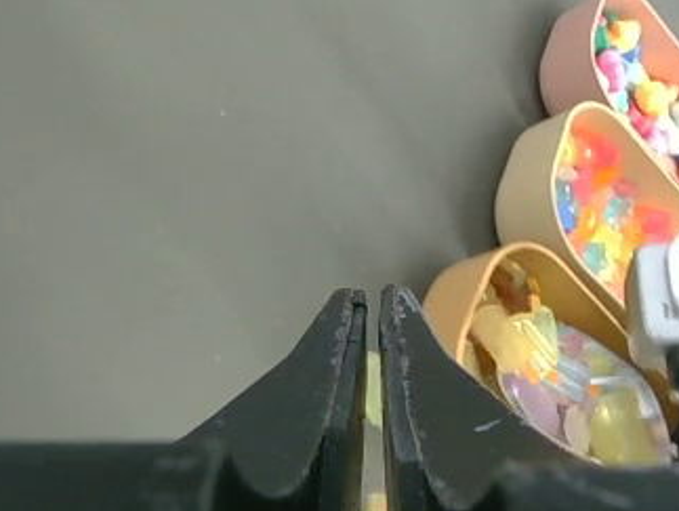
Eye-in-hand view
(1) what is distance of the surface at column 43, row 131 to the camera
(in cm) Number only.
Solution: 27.6
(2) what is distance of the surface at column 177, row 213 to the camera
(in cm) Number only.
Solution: 30.2
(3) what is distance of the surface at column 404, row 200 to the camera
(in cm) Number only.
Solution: 37.6
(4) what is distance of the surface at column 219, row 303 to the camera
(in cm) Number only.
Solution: 30.5
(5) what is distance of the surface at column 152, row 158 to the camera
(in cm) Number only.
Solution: 30.0
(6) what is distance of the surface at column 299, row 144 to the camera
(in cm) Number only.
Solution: 34.5
